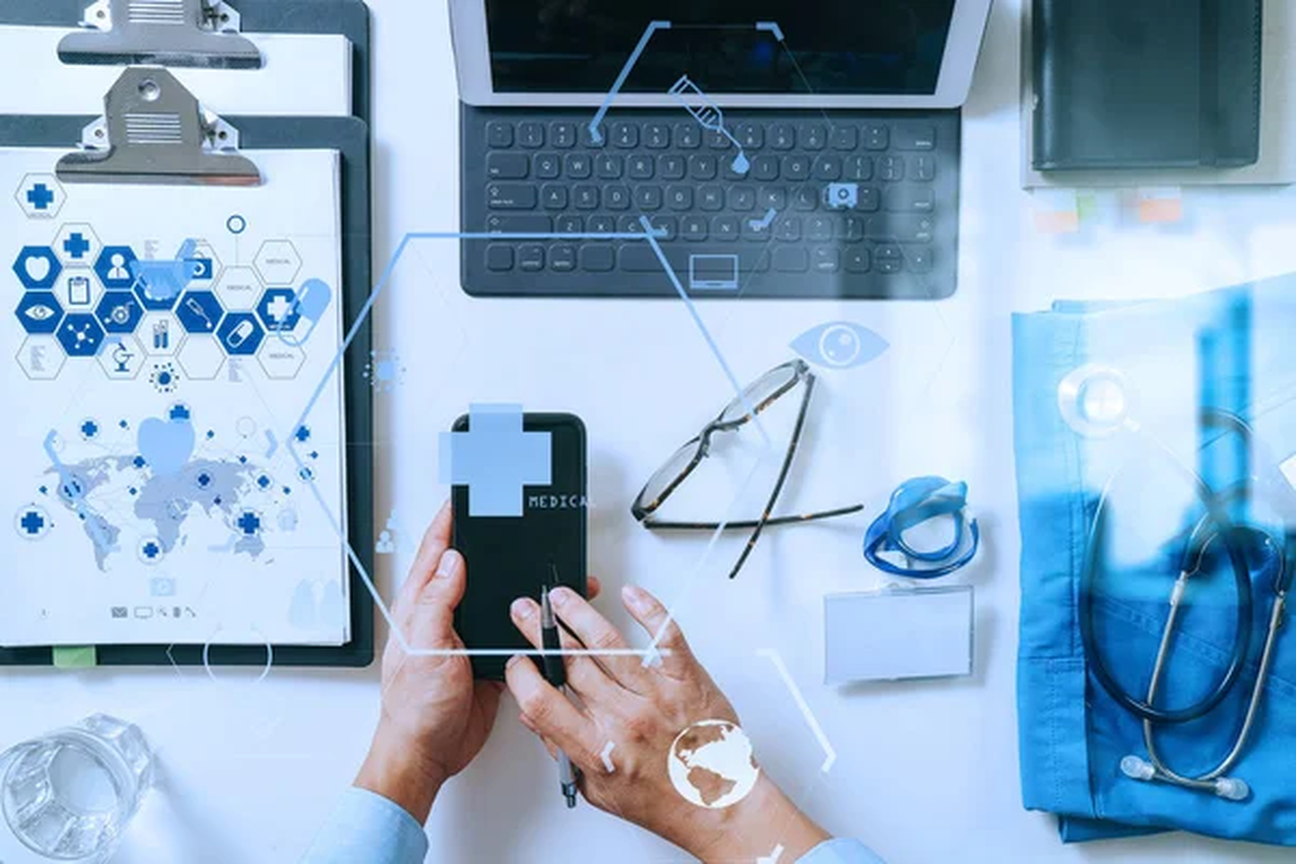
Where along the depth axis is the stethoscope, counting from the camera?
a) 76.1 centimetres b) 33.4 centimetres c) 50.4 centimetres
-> a
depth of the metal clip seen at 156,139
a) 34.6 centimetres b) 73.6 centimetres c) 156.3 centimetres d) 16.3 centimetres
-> b
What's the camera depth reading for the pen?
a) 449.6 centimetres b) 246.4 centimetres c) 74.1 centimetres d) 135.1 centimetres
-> c
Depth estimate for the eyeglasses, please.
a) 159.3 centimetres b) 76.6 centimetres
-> b
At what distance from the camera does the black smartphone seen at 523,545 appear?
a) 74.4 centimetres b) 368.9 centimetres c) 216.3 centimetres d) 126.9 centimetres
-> a
